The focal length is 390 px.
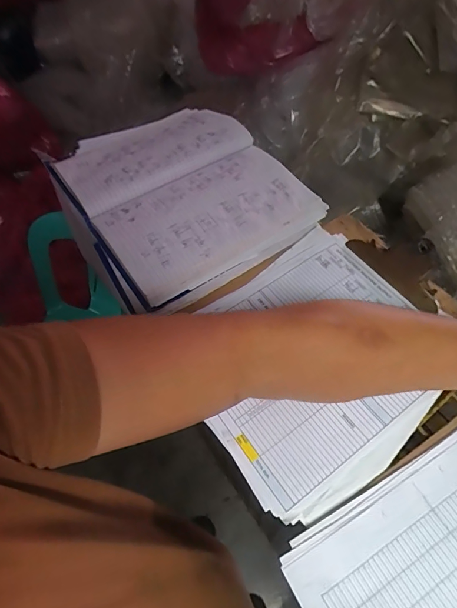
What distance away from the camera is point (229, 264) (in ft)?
1.618

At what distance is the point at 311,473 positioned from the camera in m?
0.364

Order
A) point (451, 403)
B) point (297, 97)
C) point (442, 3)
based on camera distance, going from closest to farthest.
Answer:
1. point (451, 403)
2. point (442, 3)
3. point (297, 97)

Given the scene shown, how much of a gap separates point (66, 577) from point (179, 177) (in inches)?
19.26

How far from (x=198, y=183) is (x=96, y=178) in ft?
0.506

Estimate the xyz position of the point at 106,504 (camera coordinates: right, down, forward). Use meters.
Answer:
(-0.092, 0.152, 0.295)

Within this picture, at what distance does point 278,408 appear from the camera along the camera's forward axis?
39.5 centimetres

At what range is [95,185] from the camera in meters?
0.551

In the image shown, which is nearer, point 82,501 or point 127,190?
point 82,501

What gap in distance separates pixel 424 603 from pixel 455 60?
142.1cm

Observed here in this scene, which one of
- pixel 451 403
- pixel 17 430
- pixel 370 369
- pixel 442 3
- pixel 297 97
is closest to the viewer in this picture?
pixel 17 430

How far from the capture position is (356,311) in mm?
309

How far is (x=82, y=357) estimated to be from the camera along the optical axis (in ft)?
0.772

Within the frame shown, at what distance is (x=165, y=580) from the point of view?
28.3 centimetres

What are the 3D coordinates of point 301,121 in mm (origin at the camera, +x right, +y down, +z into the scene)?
(283, -706, 1505)

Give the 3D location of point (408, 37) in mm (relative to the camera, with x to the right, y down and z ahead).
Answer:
(554, -823, 1200)

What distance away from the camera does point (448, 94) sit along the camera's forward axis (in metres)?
1.288

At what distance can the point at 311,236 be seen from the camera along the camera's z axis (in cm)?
51.7

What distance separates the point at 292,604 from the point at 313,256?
128.9 centimetres

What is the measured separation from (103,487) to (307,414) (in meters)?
0.202

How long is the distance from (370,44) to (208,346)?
133.9cm

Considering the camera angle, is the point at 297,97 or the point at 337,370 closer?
the point at 337,370

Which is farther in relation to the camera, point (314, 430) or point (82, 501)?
point (314, 430)
